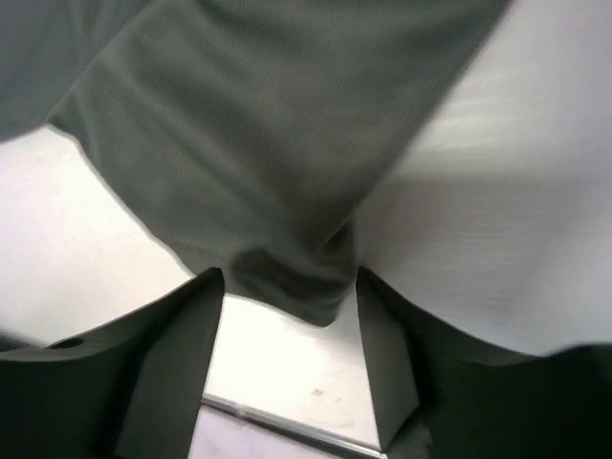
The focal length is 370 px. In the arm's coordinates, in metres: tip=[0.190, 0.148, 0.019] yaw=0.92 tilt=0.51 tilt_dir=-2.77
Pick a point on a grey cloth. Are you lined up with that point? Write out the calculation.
Grey cloth: at (243, 123)
Where the gripper would land: (297, 266)
Error right in the image: about -0.022 m
Error up in the image: about 0.056 m
Image right, in the arm's axes = (cos(yaw), sin(yaw)) = (cos(0.92), sin(0.92)) = (0.606, 0.796)
Image up, in the arm's axes = (-sin(yaw), cos(yaw)) = (-0.796, 0.606)
Move = error right * image right + error up * image up = -0.022 * (0.606, 0.796) + 0.056 * (-0.796, 0.606) = (-0.058, 0.016) m
Target = tip + move = (0.190, 0.148) + (-0.058, 0.016) = (0.132, 0.164) m
Distance to move = sqrt((-0.058)^2 + 0.016^2) = 0.060 m
Lined up (within 0.02 m)? 0.060 >= 0.02, so no
